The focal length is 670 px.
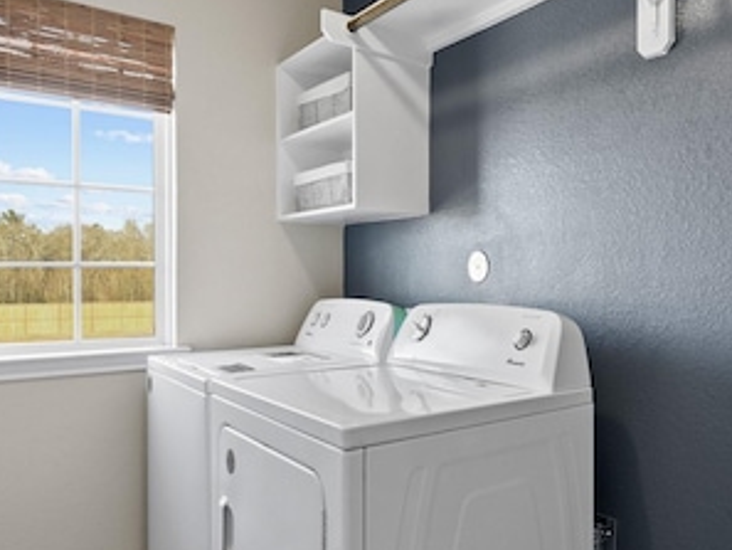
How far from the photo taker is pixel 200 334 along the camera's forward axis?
2.58 meters

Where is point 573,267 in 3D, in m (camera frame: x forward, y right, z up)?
(1.69, 0.55, 0.02)

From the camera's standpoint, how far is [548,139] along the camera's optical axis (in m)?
1.77

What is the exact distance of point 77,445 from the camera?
2410 mm

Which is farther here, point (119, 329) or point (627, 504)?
point (119, 329)

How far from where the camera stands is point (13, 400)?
2318 mm

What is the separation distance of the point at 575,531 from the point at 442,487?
0.41 m

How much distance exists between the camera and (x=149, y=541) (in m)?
2.42

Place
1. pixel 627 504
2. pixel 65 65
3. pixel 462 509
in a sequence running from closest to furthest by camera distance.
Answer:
pixel 462 509, pixel 627 504, pixel 65 65

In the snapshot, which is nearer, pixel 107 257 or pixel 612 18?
pixel 612 18

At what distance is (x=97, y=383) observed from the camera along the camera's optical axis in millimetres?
2438

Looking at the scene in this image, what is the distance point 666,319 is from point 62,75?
2024 millimetres

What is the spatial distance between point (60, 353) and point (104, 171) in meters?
0.63

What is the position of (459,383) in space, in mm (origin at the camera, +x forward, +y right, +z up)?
(1605, 237, -264)

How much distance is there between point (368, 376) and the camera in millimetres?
1782

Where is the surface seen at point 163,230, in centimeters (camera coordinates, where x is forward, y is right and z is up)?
(259, -69, 16)

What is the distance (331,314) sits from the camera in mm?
2452

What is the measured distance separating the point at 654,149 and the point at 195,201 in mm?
1669

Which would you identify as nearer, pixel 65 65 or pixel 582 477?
pixel 582 477

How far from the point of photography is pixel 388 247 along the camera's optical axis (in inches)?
99.0

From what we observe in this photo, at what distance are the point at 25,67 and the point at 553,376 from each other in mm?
1906

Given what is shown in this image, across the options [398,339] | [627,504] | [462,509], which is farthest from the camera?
[398,339]

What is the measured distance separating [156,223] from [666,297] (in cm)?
184
